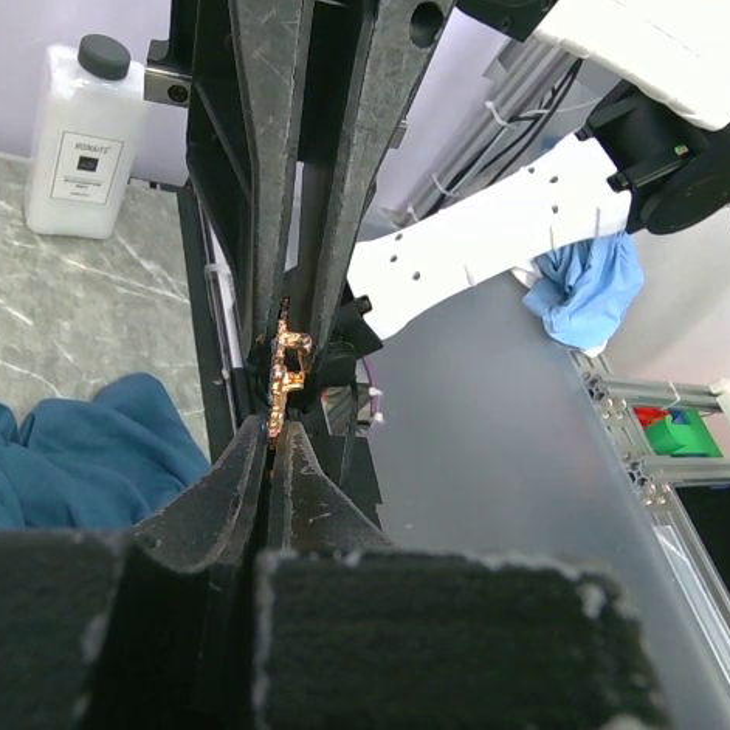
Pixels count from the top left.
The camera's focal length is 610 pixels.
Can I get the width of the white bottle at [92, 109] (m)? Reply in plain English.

For the white bottle at [92, 109], the width is 0.076 metres.

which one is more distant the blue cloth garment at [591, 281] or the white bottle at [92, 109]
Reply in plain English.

Comparing the white bottle at [92, 109] and the blue cloth garment at [591, 281], the more distant object is the blue cloth garment.

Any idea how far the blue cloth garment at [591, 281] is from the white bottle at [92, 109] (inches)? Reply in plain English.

The distance separating the blue cloth garment at [591, 281] and the white bottle at [92, 109] is roughly 24.7 inches.

